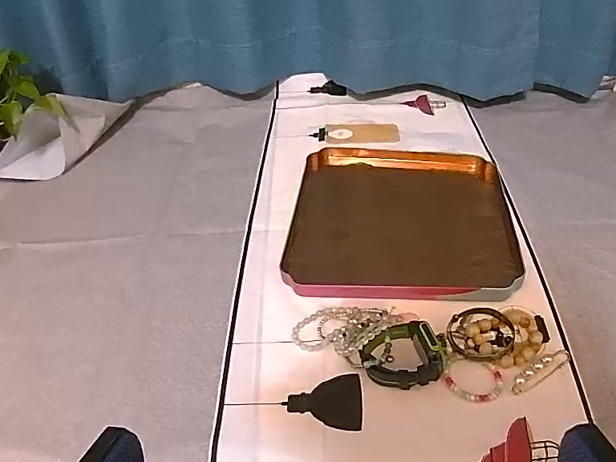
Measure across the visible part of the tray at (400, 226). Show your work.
Real size ≈ 26.5 cm
Opposite edges: (291, 220), (513, 227)
Size in the image = √((513 - 291)² + (227 - 220)²) = 222 px
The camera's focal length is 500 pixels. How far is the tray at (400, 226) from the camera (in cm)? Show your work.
Depth = focal length · real size / size in the image = 500 · 26.5 / 222 = 59.7 cm
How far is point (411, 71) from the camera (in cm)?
76.5
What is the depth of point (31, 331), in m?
0.475
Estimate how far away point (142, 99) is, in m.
0.839
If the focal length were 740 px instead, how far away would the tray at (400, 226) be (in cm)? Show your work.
Depth = focal length · real size / size in the image = 740 · 26.5 / 222 = 88.3 cm
